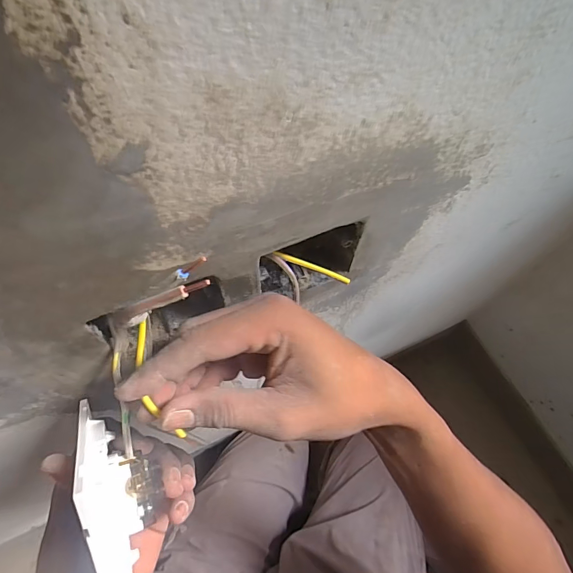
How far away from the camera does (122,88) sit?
9.5 centimetres

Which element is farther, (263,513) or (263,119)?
(263,513)

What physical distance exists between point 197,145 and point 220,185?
2.2 cm

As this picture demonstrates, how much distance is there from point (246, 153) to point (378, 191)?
0.288 ft

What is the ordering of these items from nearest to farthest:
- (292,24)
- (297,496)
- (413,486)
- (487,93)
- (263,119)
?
(292,24), (263,119), (487,93), (413,486), (297,496)

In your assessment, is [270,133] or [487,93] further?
[487,93]

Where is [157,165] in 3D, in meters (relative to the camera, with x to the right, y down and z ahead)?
(-0.042, -0.039, 0.120)

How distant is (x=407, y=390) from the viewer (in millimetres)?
216

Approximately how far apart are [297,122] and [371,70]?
2.9 cm

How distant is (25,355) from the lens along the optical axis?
178mm

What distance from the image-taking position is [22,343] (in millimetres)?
169

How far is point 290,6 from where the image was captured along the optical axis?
0.316 ft

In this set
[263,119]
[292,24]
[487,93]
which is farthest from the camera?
[487,93]

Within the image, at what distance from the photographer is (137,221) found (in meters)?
0.137

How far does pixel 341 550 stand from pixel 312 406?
0.438 metres

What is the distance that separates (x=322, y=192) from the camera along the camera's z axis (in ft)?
0.563

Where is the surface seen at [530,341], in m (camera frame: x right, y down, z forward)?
(0.450, 0.101, 0.684)

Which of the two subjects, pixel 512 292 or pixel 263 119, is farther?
pixel 512 292

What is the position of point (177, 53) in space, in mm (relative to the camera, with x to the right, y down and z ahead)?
(-28, -59, 94)

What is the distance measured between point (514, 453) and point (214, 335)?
906 millimetres

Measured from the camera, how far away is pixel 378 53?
12.1 cm

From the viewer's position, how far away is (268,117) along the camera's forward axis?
0.123 meters

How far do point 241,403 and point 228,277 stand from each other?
0.218 ft
